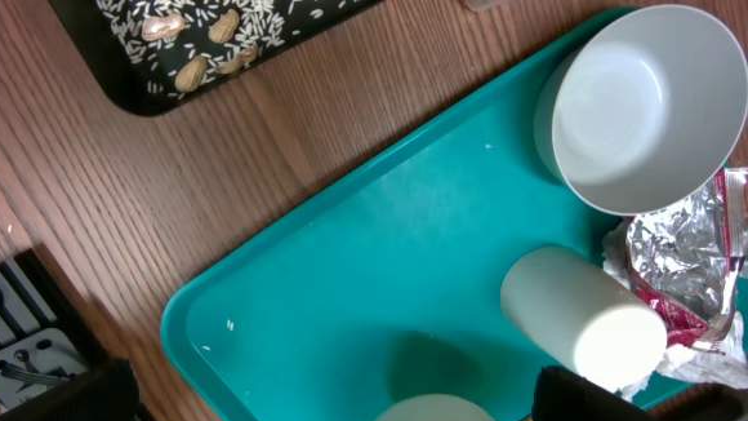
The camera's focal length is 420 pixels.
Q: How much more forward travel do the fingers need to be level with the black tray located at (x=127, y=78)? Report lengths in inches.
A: approx. 8.0 inches
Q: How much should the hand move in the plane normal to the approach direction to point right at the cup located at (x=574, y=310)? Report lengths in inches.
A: right 5.7 inches, down 3.2 inches
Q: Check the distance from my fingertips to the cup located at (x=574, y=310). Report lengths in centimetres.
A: approx. 21.5 centimetres
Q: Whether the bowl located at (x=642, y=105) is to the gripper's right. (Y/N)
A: Y
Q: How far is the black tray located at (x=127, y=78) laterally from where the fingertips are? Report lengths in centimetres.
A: left 13.0 centimetres
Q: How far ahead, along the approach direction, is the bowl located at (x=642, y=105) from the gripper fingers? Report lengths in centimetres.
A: approx. 22.6 centimetres
